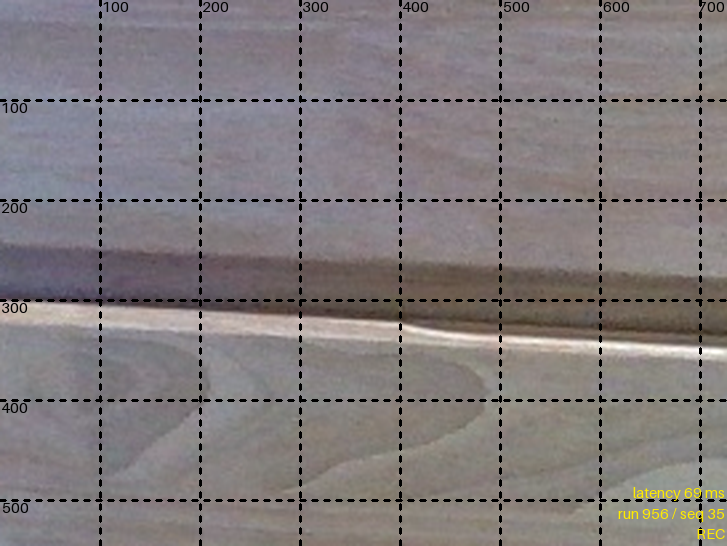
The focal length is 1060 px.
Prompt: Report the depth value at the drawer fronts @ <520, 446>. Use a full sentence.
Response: By my estimate, the drawer fronts @ <520, 446> are 14.8 inches from the camera.

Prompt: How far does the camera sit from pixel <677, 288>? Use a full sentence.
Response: Pixel <677, 288> lies at roughly 13.9 inches from the camera.

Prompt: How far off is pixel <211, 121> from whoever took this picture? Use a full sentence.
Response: The scene depth at pixel <211, 121> is 13.0 inches.

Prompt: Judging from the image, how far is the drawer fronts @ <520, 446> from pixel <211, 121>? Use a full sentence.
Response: The straight-line distance between the drawer fronts @ <520, 446> and pixel <211, 121> is 6.1 inches.

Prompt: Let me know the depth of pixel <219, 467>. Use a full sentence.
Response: By my estimate, pixel <219, 467> is 15.5 inches from the camera.

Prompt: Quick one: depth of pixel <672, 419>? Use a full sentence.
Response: From the viewpoint of this photo, pixel <672, 419> is 14.4 inches away.

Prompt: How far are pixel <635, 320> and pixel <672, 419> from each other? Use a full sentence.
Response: The Euclidean distance from pixel <635, 320> to pixel <672, 419> measures 1.5 inches.

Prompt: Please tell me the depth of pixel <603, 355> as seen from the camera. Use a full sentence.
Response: From the viewpoint of this photo, pixel <603, 355> is 14.1 inches away.

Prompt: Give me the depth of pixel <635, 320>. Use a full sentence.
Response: Pixel <635, 320> appears at a camera distance of 14.3 inches.

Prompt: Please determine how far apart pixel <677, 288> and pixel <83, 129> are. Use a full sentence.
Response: Pixel <677, 288> and pixel <83, 129> sit about 7.8 inches from each other.

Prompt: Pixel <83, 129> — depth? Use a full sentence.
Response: The scene depth at pixel <83, 129> is 13.2 inches.

